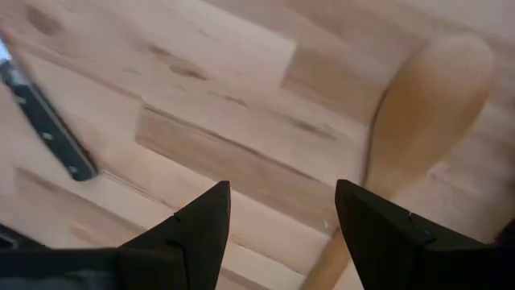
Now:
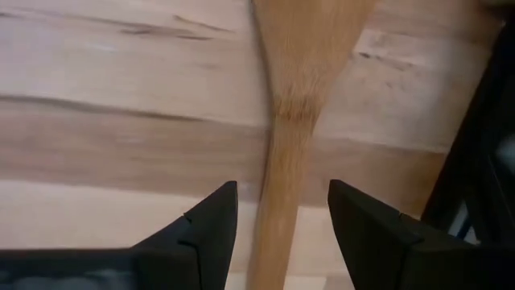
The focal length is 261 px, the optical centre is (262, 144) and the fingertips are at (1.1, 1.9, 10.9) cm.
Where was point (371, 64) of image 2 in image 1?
[436, 182]
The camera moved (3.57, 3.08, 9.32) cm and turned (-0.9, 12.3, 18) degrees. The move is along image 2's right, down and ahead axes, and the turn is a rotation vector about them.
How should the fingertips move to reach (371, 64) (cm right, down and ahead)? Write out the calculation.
In image 1: (436, 182)
Lens distortion: small
Corrected for the turn = (436, 182) rotated by (0.9, -12.3, -18) degrees = (367, 133)
Shift in y = 133 - 64 = 69 px
Pixels from centre = 133 - 144 = -11 px
Depth = (focal length × move down - pixels from centre × move ahead) / shift = (261 × 3.08 - (-11) × 9.32) / 69 = (803.88 - (-102.52)) / 69 = 906.4 / 69 = 13.1 cm
Right of the camera = (x - centre x) × depth / focal length = (371 - 262) × 13.1 / 261 = 5.5 cm
Down from the camera = (y - centre y) × depth / focal length = (64 - 144) × 13.1 / 261 = -4.0 cm
From the fingertips = (right, down, depth) - fingertips = (5.5, -4.0, 13.1) - (1.1, 1.9, 10.9) = (4.4, -5.9, 2.2) cm
Would the fingertips close on that exact spot? no
